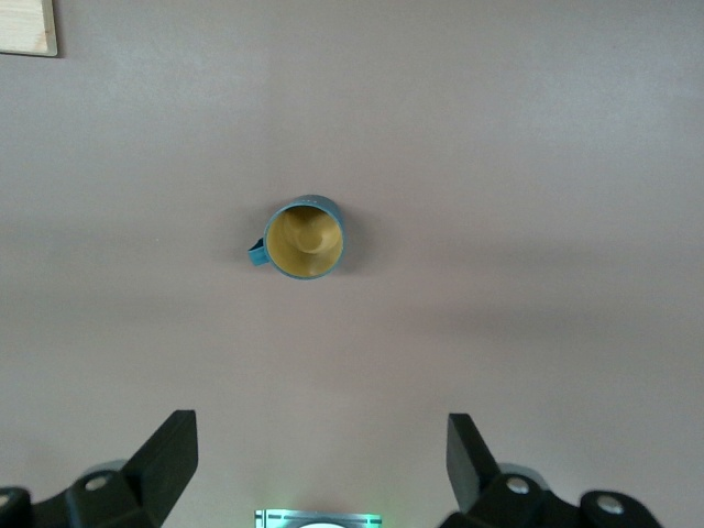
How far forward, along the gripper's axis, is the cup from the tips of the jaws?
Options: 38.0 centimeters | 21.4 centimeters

38.0 centimeters

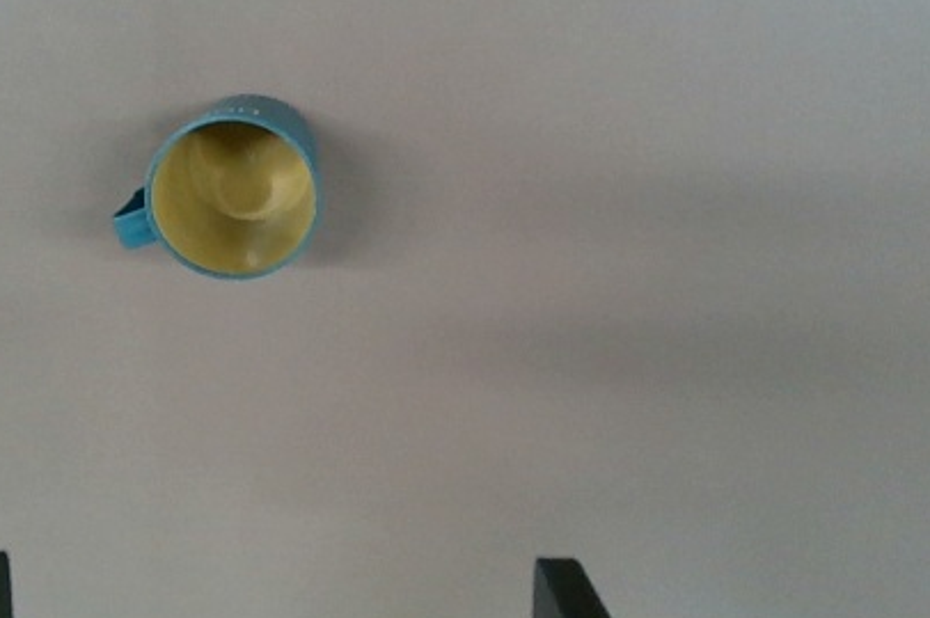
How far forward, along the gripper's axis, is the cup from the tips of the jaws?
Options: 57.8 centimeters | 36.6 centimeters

36.6 centimeters

